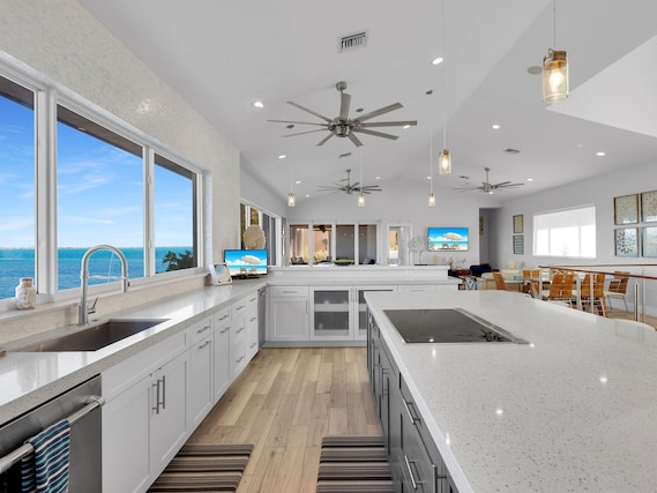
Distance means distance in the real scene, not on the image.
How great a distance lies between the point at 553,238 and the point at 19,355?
10.6 metres

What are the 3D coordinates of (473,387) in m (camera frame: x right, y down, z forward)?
(0.41, 0.40, 0.98)

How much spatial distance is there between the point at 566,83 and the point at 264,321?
3.75 m

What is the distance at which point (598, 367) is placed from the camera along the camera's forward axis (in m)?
1.10

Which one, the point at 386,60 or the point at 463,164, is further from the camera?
the point at 463,164

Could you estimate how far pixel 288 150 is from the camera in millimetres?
5661

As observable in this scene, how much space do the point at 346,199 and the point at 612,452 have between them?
11.0 m

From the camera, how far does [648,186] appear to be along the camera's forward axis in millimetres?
6154

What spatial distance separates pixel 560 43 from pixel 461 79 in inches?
42.6

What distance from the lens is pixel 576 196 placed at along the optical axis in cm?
811

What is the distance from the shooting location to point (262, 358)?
405cm

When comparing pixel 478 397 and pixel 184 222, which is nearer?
pixel 478 397

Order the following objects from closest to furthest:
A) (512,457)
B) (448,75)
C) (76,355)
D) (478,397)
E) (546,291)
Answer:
1. (512,457)
2. (478,397)
3. (76,355)
4. (448,75)
5. (546,291)

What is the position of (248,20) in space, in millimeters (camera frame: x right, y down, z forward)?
(-524, -1499, 2357)

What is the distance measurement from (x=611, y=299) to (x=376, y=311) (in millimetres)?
7398

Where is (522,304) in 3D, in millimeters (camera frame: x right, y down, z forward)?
(1314, 391, 2327)

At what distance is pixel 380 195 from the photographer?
452 inches

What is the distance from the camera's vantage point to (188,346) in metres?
2.17

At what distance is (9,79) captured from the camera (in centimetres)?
176

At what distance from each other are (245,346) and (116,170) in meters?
1.87

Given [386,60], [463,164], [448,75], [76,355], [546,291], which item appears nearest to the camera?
[76,355]

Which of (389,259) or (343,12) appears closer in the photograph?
(343,12)

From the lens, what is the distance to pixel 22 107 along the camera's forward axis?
1892 millimetres
